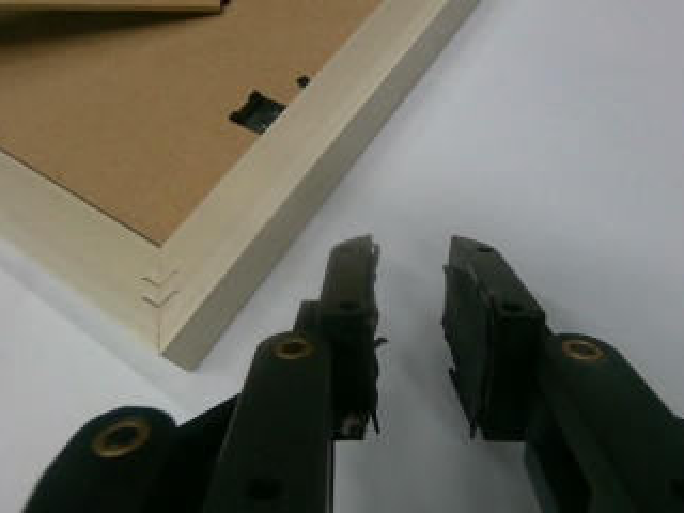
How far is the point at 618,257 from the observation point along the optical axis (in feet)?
0.431

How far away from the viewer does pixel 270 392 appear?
0.062 m

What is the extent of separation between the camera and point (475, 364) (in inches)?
3.18

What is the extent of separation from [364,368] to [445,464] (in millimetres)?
53

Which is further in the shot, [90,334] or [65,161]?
[65,161]

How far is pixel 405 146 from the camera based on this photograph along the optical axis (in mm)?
163

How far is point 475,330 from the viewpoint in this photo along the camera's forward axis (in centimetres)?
8.1

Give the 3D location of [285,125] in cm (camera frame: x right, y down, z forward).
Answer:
(-1.8, -4.3, 15.3)

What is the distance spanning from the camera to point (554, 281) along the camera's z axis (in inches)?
5.16

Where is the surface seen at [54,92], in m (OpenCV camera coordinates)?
(-0.121, -0.069, 0.201)

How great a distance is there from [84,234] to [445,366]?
0.371 ft

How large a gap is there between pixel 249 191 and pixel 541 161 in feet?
0.315

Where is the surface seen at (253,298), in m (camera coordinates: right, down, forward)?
(-0.027, 0.013, 0.143)

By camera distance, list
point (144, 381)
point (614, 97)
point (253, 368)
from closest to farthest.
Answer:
1. point (253, 368)
2. point (144, 381)
3. point (614, 97)

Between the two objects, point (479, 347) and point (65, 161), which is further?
point (65, 161)

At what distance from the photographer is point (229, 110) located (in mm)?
177

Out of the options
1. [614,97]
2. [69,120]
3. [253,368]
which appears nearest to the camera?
[253,368]

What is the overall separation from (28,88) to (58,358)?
129 millimetres

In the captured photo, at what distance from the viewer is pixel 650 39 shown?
0.561ft

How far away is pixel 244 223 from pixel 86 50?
0.465 ft

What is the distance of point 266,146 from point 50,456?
107 millimetres

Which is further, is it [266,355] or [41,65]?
[41,65]

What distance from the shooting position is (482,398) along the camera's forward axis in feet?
0.259
